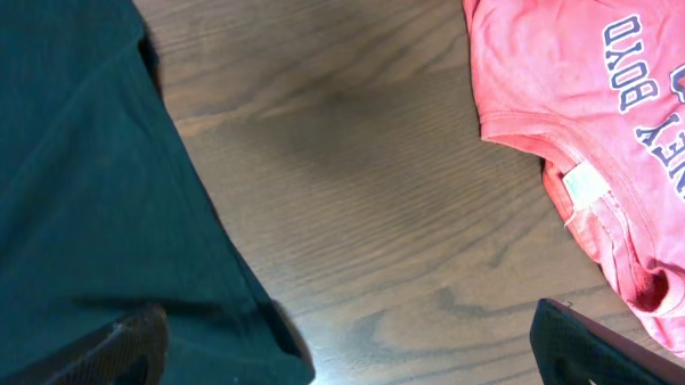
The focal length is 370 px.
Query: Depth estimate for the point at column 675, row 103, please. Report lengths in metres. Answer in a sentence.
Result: Measured from the camera, the point at column 675, row 103 is 0.335 m away.
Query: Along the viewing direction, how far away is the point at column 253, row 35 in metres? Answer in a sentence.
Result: In this image, the depth of the point at column 253, row 35 is roughly 0.320 m.
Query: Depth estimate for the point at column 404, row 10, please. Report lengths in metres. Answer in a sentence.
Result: The estimated depth of the point at column 404, row 10 from the camera is 0.338 m.
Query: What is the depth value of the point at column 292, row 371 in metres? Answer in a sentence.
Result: The camera sees the point at column 292, row 371 at a depth of 0.279 m.
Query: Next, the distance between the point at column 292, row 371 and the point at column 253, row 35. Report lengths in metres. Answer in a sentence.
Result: Going straight from the point at column 292, row 371 to the point at column 253, row 35 covers 0.278 m.
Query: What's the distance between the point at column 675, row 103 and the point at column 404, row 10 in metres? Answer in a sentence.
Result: The direct distance between the point at column 675, row 103 and the point at column 404, row 10 works out to 0.264 m.
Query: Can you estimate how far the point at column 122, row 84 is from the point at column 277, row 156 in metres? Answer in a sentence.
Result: The point at column 277, row 156 and the point at column 122, row 84 are 0.140 m apart.
